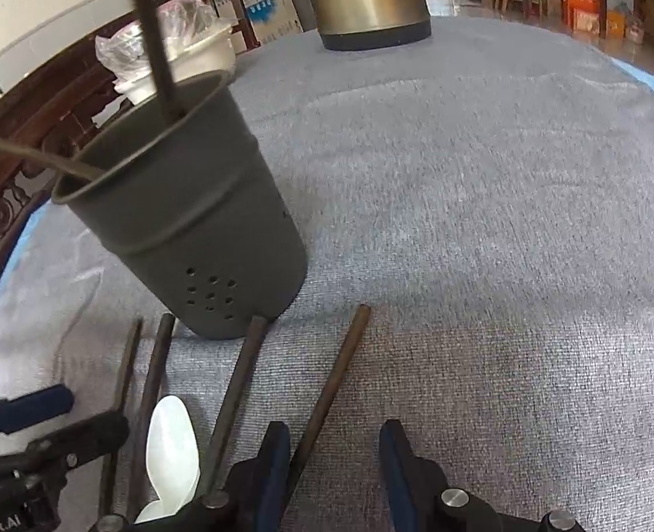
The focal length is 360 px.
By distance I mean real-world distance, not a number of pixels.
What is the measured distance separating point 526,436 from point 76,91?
74.2cm

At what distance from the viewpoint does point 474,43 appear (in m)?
0.362

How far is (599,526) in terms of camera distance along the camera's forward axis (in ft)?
0.237

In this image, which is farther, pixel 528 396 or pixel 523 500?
pixel 528 396

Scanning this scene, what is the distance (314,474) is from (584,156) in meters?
0.243

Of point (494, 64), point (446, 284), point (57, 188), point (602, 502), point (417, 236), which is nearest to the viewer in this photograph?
point (602, 502)

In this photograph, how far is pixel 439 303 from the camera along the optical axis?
0.146 meters

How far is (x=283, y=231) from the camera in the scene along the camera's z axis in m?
0.156

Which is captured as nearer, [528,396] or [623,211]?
[528,396]

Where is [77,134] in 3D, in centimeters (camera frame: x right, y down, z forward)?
(-43.3, -25.8, 49.6)

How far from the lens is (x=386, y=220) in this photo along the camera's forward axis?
18.5cm

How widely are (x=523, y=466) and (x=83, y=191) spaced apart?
17.1 centimetres

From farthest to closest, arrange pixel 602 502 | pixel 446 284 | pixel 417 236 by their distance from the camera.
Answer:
1. pixel 417 236
2. pixel 446 284
3. pixel 602 502

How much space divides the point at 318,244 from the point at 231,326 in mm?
61

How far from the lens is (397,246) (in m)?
0.172

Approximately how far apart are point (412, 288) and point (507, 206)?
0.074 metres

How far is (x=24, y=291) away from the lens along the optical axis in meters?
0.279

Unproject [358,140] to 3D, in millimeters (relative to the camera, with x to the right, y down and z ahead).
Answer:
(22, -89, 244)

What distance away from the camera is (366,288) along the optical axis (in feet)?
0.525

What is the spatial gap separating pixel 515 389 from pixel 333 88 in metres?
0.313

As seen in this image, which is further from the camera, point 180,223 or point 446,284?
point 446,284

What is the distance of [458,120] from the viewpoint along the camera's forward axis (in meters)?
0.237

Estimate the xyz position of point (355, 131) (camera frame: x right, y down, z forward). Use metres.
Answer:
(0.020, -0.101, 0.254)
